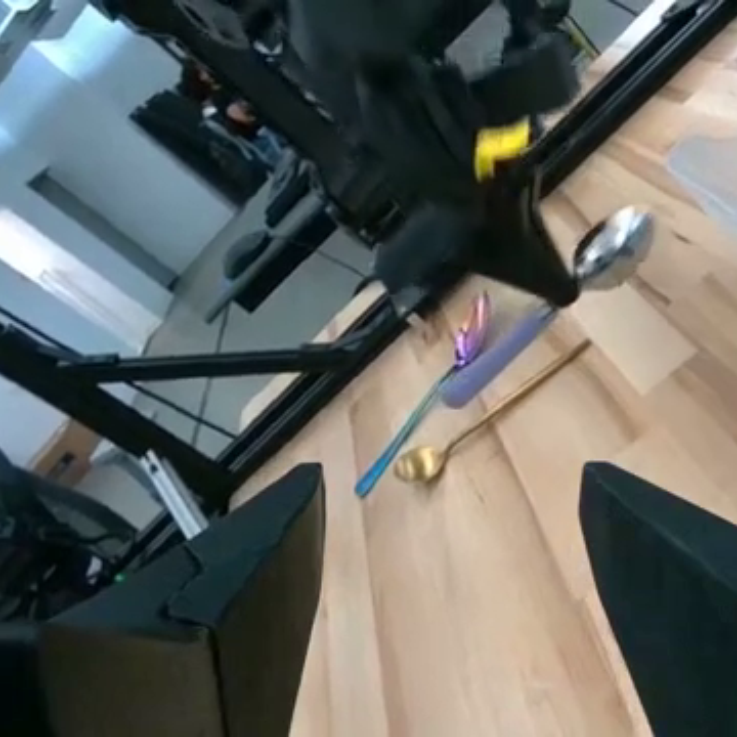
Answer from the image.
Input: how far from the gold spoon are the gripper tips right now
Output: Approximately 40.7 cm.
